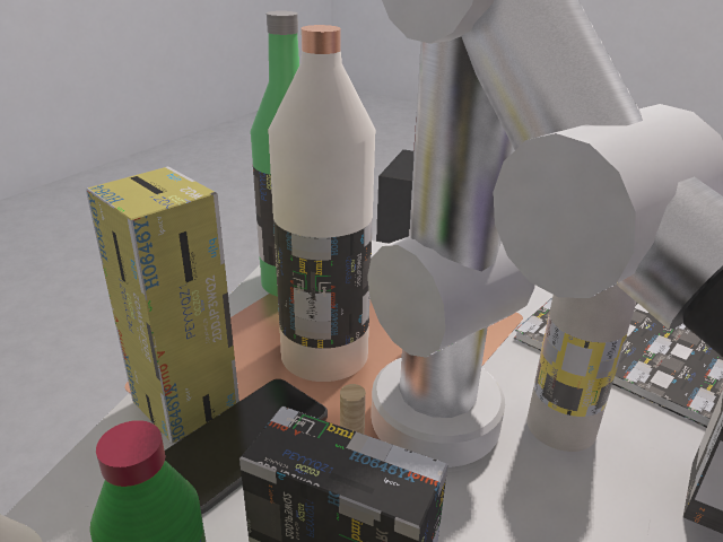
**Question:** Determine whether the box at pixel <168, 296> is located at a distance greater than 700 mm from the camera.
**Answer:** no

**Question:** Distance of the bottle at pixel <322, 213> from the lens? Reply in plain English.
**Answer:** By my estimate, the bottle at pixel <322, 213> is 502 mm from the camera.

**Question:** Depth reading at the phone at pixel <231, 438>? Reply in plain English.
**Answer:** The range from the camera to the phone at pixel <231, 438> is 516 mm.

